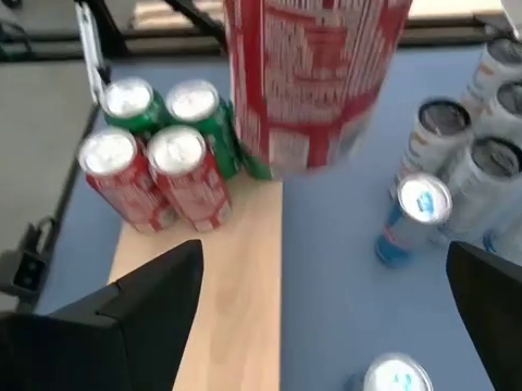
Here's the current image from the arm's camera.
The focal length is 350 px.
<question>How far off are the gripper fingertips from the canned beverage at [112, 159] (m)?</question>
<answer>The canned beverage at [112, 159] is 0.292 metres away.</answer>
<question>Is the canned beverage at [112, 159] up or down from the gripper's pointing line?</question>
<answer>Shift down.</answer>
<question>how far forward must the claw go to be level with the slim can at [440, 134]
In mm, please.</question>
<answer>It's 266 millimetres.</answer>
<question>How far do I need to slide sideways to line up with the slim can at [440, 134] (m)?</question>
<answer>It comes to 0.136 metres to the right.</answer>
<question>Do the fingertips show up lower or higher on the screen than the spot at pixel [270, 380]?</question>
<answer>The fingertips are higher in the photo.</answer>
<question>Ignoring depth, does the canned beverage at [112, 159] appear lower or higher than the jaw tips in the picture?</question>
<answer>In the picture, the canned beverage at [112, 159] appears higher than the jaw tips.</answer>
